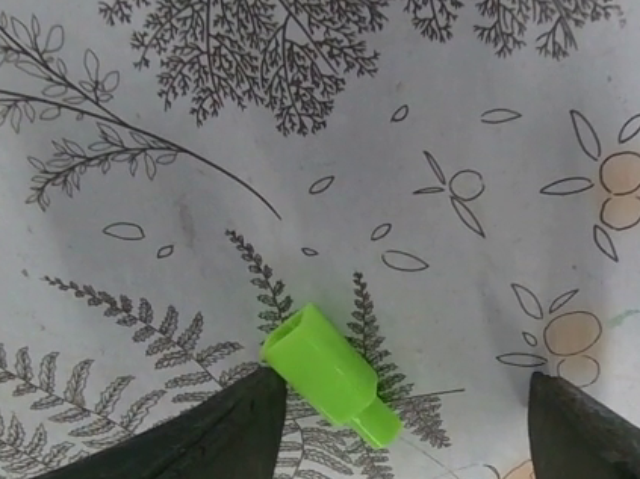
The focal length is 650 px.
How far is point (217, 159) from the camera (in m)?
0.131
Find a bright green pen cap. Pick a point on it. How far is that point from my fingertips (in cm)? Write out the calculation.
Where the fingertips would meet: pixel (400, 391), depth ≈ 14.9 cm
Bright green pen cap: pixel (306, 351), depth ≈ 14.0 cm
Forward = object depth - fingertip depth = 14.0 - 14.9 = -0.9 cm
Right of the fingertips ≈ -2.0 cm
Down from the fingertips ≈ -1.0 cm
Total distance = √(forward² + right² + down²) = √((-0.9)² + (-2.0)² + (-1.0)²) = 2.4 cm
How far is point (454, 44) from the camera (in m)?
0.122
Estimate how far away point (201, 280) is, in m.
0.142
